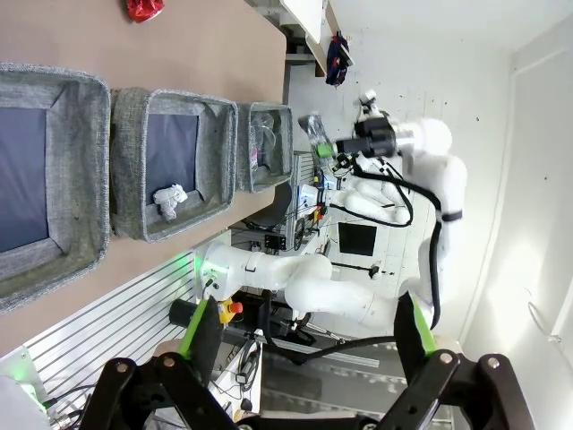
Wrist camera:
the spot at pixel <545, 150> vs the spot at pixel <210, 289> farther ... spot at pixel <545, 150>
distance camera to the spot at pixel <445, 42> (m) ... 2.83
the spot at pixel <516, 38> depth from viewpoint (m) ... 2.22
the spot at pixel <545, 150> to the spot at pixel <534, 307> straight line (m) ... 1.29
